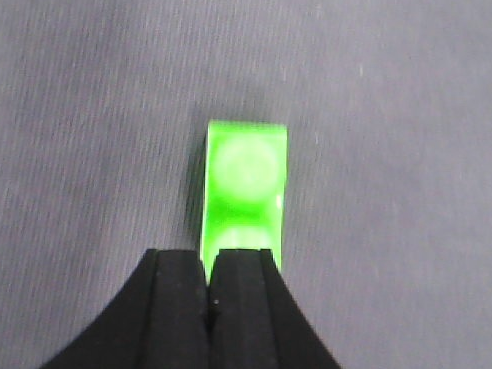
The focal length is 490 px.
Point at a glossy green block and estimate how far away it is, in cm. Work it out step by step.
Location: (245, 173)
Edges: (204, 199), (282, 203)
Apparent size = √((282 - 204)² + (203 - 199)²) = 78 px
Real size ≈ 2.7 cm
Distance from the camera = focal length × real size / apparent size = 490 × 2.7 / 78 = 17.0 cm
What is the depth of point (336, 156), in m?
0.210
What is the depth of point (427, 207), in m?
0.209
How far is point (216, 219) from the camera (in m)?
0.172
